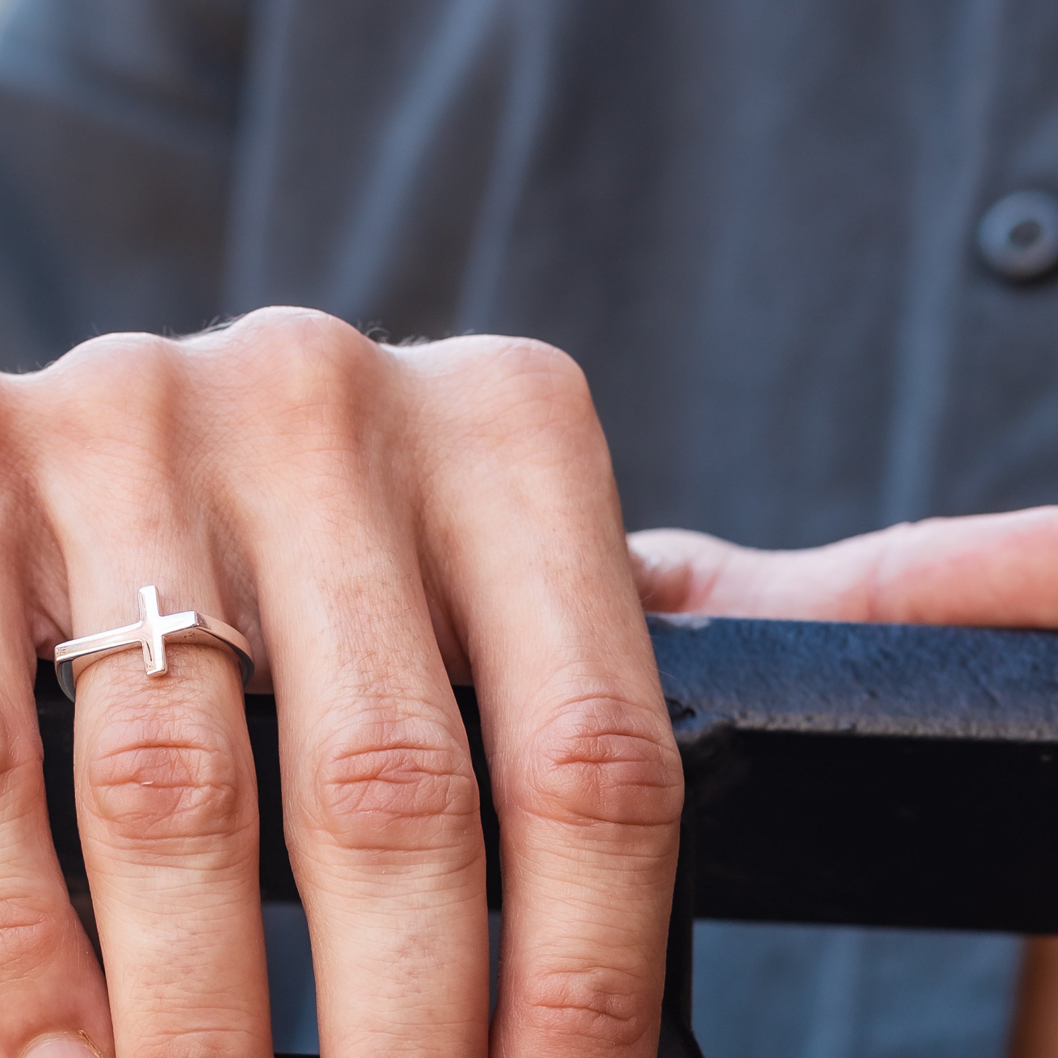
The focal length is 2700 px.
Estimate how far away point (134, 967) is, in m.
0.31
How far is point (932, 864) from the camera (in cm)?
33.8
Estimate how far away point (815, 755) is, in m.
0.32
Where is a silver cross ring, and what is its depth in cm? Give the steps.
Pixel: (150, 640)
Edge pixels: (58, 653), (237, 629)
Size in the image = √((237 − 58)² + (653 − 629)²) = 181 px
Real size ≈ 2.1 cm
Depth = focal length × real size / size in the image = 2700 × 2.1 / 181 = 31.3 cm
